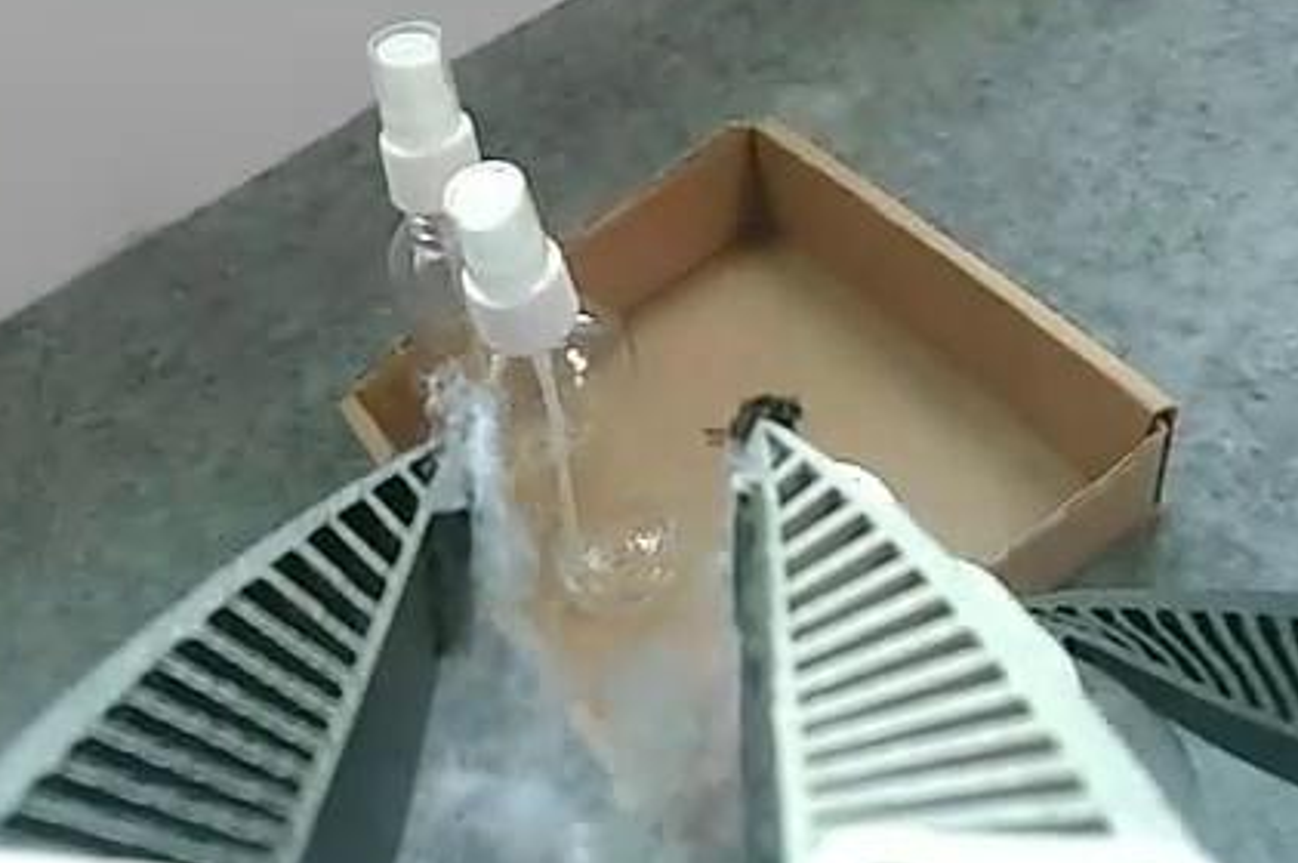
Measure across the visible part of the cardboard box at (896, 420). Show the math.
Real size ≈ 15.9 cm
Opposite edges: (601, 219), (1095, 557)
Apparent size = sqrt((1095 - 601)^2 + (557 - 219)^2) = 599 px
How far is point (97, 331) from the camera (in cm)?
49.4
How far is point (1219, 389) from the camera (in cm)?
36.0
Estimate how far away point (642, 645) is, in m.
0.350
